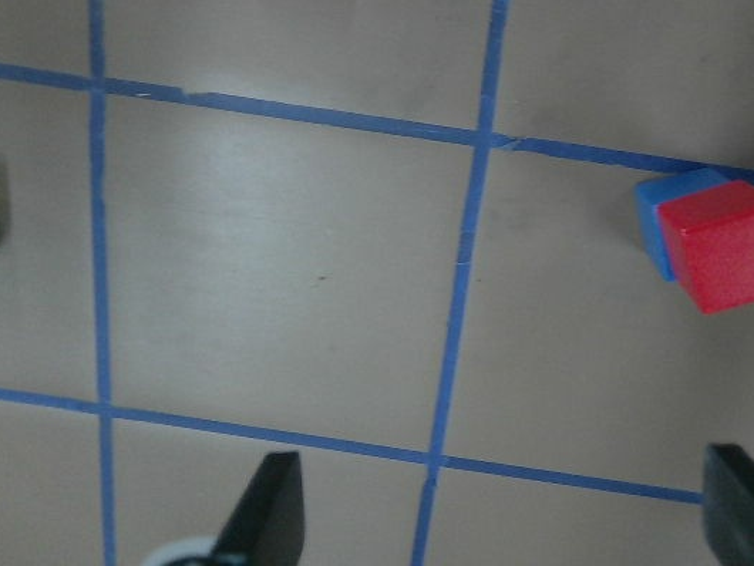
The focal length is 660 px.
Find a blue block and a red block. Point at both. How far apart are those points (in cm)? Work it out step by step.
Blue block: at (653, 192), depth ≈ 39.4 cm
Red block: at (726, 238), depth ≈ 33.1 cm
Difference in the image plane ≈ 3.1 cm
Depth difference = 39.4 − 33.1 = 6.3 cm
Total distance = √(difference in the image plane² + depth difference²) = √(3.1² + 6.3²) = 7.0 cm
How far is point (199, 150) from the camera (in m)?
0.428
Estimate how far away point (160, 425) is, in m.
0.490
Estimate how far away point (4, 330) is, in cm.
47.3
